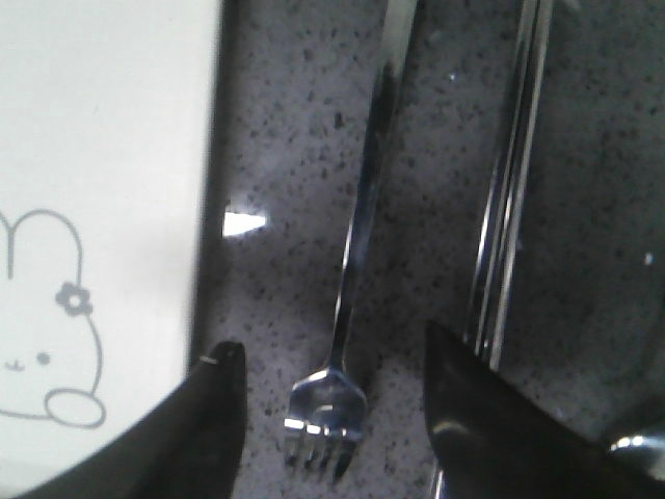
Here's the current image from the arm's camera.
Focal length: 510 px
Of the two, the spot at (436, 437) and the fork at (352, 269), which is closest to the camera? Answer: The spot at (436, 437)
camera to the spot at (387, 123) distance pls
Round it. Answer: Around 15 cm
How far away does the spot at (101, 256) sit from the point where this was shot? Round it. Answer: Around 16 cm
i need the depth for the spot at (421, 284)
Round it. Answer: Around 16 cm
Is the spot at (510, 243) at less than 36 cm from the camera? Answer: Yes
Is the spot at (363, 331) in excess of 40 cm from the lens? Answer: No
